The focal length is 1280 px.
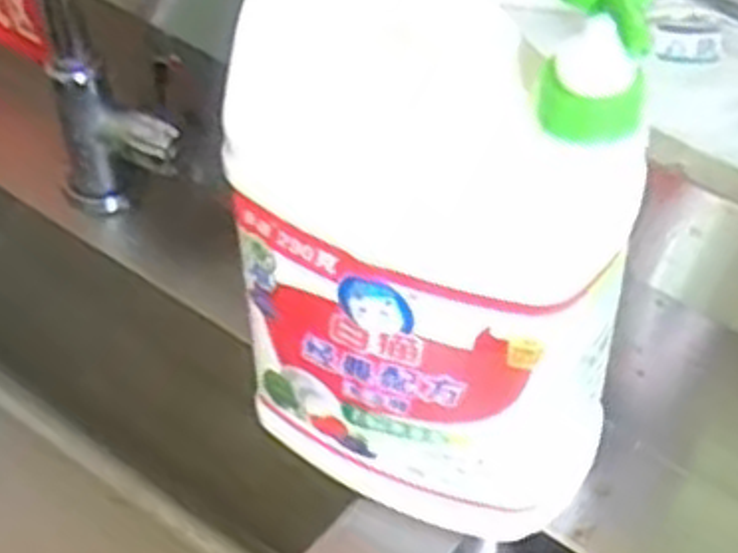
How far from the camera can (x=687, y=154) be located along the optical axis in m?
0.487

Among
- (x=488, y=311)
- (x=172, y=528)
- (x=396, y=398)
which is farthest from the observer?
(x=172, y=528)

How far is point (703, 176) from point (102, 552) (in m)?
0.519

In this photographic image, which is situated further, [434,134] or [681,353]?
[681,353]

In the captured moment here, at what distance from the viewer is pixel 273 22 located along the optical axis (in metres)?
0.436

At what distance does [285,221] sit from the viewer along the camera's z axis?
0.449m

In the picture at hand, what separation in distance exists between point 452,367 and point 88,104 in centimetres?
28.2

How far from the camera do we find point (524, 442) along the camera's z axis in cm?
48.4

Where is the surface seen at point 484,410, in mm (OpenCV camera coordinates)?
(42, 49, 465)

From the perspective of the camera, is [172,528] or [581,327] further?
[172,528]

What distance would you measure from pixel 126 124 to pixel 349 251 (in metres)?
0.236

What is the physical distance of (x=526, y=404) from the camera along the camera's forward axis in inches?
18.25

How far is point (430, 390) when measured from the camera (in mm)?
465

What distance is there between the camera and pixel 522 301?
0.428 metres

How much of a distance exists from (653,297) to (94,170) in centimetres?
31.3

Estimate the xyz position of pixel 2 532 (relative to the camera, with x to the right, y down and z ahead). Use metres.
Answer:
(-0.246, 0.172, 0.870)

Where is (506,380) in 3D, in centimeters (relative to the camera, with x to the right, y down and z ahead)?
(4.9, 3.7, 45.2)

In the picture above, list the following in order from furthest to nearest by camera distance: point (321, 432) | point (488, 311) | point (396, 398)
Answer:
point (321, 432)
point (396, 398)
point (488, 311)

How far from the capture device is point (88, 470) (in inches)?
34.97

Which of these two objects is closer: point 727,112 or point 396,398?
point 396,398

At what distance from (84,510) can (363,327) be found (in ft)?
1.548

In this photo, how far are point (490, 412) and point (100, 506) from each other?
47.8 centimetres

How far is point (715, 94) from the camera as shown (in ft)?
1.775
